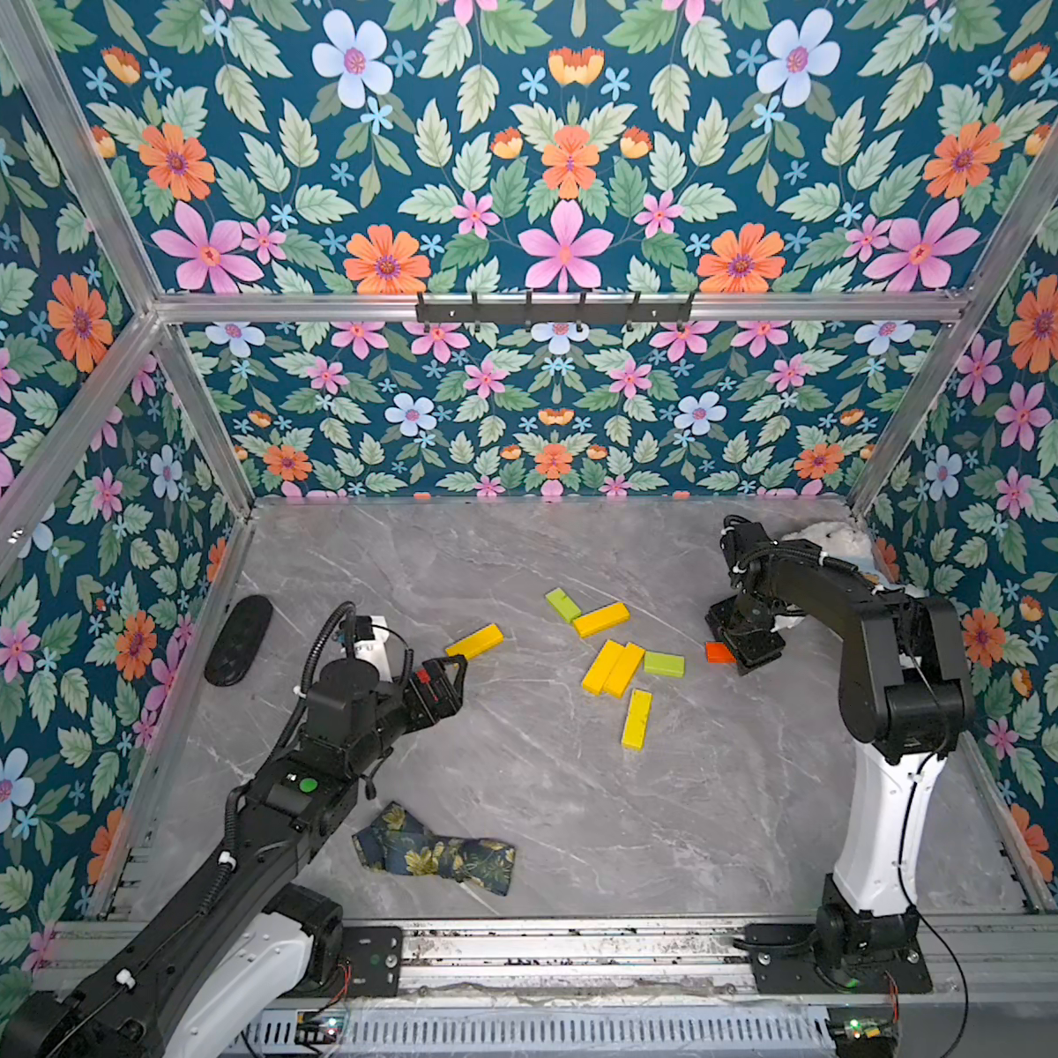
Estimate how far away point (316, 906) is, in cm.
67.2
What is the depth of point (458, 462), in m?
1.20
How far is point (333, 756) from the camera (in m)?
0.61
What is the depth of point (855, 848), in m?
0.65
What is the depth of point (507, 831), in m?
0.85
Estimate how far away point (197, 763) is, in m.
0.92
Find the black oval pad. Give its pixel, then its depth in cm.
(245, 621), 101.9 cm
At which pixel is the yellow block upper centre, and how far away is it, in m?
(613, 615), 1.056 m
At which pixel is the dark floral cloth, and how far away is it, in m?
(396, 840), 0.807 m
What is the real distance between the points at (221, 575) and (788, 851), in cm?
101.8
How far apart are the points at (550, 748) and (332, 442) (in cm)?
65.8
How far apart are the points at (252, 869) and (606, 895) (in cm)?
46.5
